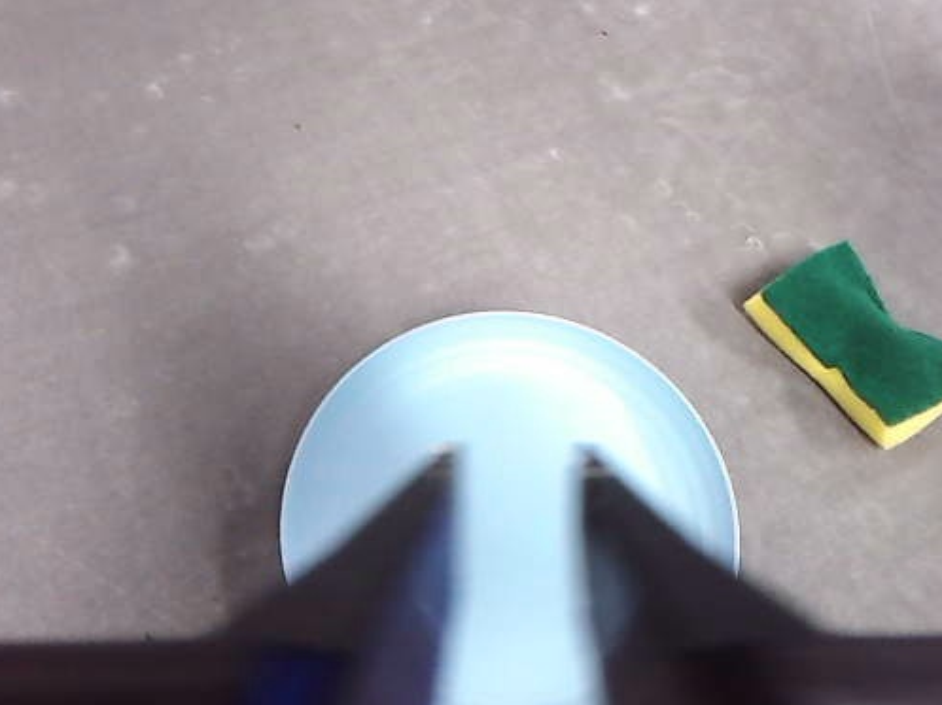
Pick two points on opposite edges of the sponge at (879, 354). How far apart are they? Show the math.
Real size ≈ 10.5 cm
Endpoints: (792, 267), (940, 415)
Size in pixels = √((940 - 792)² + (415 - 267)²) = 209 px
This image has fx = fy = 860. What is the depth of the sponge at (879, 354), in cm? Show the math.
Depth = focal length · real size / size in pixels = 860 · 10.5 / 209 = 43.2 cm
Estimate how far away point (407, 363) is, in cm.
42.4
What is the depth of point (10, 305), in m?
0.437
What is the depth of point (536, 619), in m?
0.377
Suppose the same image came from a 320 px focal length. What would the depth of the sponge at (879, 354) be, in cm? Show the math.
Depth = focal length · real size / size in pixels = 320 · 10.5 / 209 = 16.1 cm
